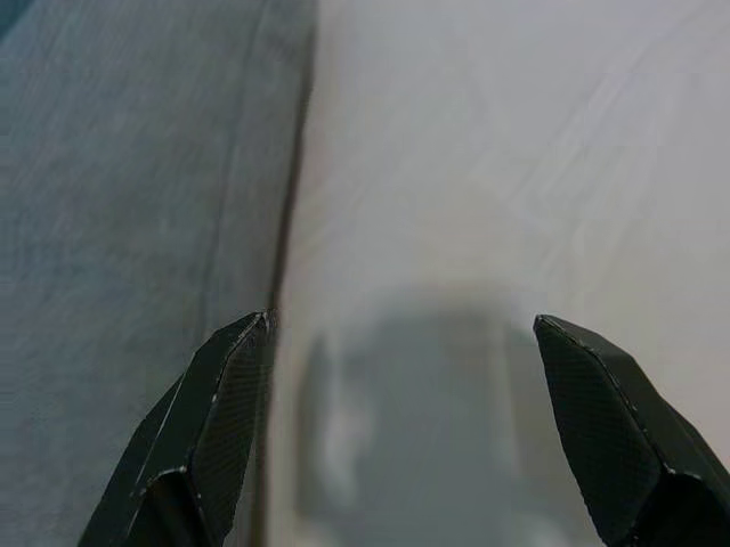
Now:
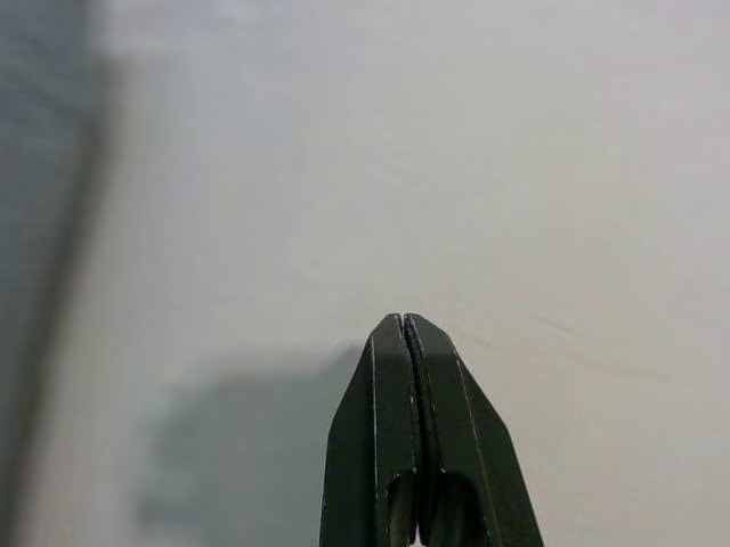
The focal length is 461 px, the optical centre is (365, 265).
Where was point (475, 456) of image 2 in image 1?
on the gripper
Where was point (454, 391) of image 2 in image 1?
on the gripper
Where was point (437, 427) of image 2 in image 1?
on the gripper
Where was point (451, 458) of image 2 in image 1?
on the gripper
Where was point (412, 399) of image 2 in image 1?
on the gripper
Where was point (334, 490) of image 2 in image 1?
on the gripper
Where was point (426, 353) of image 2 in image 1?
on the gripper
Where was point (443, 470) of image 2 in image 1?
on the gripper
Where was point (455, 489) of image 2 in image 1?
on the gripper
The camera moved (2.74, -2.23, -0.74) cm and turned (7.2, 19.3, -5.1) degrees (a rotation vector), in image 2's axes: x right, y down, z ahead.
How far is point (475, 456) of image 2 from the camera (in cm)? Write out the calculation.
Match in image 1: it moves with the camera, so can't triangulate
Depth ≈ 6.5 cm
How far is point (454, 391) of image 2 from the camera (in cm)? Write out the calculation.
Match in image 1: it moves with the camera, so can't triangulate
Depth ≈ 7.5 cm
